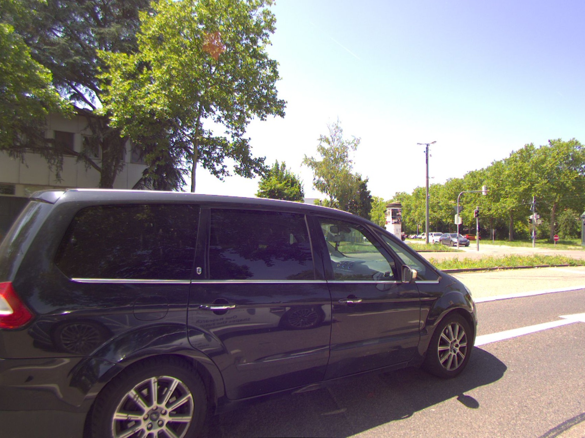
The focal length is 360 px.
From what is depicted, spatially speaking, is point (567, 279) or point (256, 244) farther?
point (567, 279)

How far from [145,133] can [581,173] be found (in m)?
61.7

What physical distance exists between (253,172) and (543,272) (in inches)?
504

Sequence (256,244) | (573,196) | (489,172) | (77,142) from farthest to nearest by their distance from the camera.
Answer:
(489,172) → (573,196) → (77,142) → (256,244)

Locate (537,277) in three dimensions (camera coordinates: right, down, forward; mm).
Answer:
(7474, 1711, 10947)

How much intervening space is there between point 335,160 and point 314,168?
3.39 meters

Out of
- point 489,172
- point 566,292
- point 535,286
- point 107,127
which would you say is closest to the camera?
point 566,292

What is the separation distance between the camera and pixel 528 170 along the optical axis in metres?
60.3

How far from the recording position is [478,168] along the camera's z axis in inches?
3125

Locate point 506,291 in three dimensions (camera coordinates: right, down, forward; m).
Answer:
(4.98, 1.63, 8.36)

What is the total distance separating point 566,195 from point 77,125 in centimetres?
6288

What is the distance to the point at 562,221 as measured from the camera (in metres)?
77.4

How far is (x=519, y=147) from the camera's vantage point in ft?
199

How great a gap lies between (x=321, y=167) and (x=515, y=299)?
32.4m

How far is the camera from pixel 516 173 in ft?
200

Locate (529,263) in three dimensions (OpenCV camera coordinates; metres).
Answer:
(9.87, 1.79, 14.95)

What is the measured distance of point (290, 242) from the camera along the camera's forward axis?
4.41m

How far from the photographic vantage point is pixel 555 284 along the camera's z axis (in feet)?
31.0

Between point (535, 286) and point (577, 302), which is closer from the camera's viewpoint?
point (577, 302)

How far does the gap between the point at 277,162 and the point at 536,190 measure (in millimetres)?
43771

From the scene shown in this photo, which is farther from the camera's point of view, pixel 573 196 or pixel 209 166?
pixel 573 196

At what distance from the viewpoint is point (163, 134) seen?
810 inches

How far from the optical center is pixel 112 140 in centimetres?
2112
